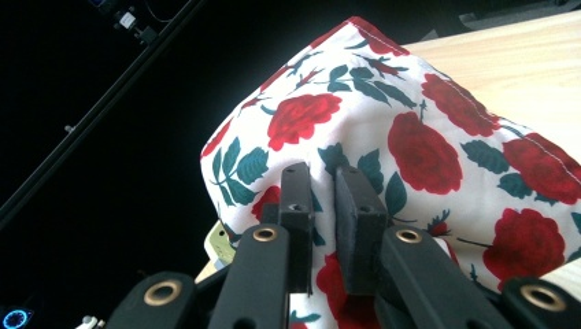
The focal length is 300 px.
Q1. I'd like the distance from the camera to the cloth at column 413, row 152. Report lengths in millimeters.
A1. 118

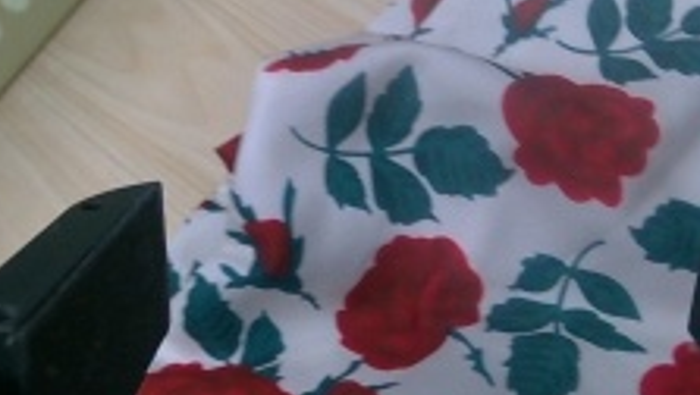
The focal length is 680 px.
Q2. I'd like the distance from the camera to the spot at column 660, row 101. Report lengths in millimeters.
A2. 141

